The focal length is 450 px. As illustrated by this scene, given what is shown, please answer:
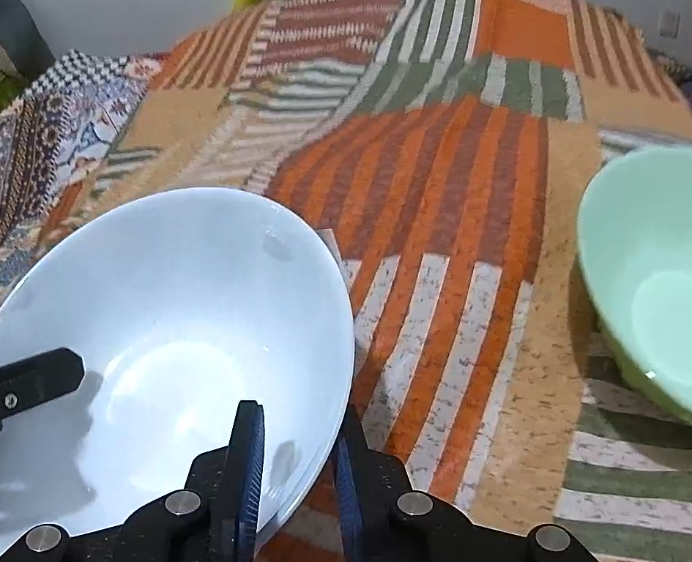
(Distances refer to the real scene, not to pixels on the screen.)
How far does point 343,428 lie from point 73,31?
1.707 metres

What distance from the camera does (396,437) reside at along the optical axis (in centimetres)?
16.9

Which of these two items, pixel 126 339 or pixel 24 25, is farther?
pixel 24 25

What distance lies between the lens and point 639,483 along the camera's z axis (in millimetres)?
140

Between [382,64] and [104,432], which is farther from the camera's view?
[382,64]

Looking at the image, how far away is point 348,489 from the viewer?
8.7cm

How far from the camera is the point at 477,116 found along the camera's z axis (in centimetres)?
29.1

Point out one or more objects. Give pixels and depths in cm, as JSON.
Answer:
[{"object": "cover", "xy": [451, 232], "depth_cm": 21.2}]

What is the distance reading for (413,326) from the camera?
18.6cm

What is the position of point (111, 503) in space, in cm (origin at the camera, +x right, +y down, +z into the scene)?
(-8.6, 8.3, 13.8)

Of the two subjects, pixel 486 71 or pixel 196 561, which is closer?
pixel 196 561

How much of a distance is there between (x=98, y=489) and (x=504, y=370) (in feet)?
0.569

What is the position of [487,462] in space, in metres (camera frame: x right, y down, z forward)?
(0.058, 0.071, 0.165)

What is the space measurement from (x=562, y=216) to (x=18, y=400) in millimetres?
261

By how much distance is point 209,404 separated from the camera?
0.161 meters

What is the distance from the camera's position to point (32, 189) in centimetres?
67.9

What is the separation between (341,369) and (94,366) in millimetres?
120

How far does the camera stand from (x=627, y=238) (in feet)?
0.593
